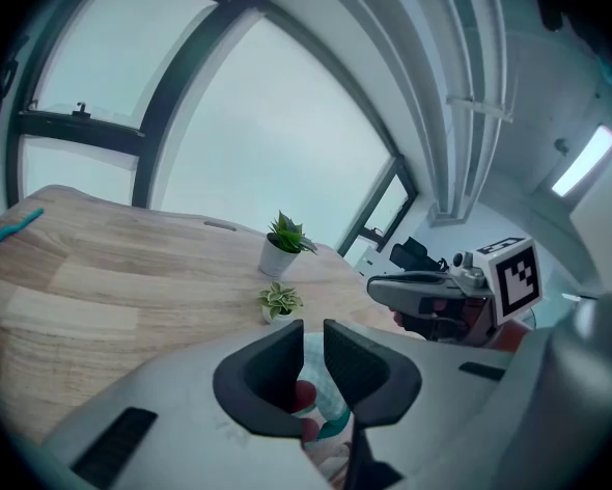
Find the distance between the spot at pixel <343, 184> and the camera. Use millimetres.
1257 mm

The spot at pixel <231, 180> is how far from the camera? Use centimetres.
80.0 cm

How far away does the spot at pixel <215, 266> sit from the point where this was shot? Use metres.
0.357 m

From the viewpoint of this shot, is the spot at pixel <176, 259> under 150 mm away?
No

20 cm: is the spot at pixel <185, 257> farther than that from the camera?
Yes

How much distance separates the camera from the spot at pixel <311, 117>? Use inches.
31.7 in

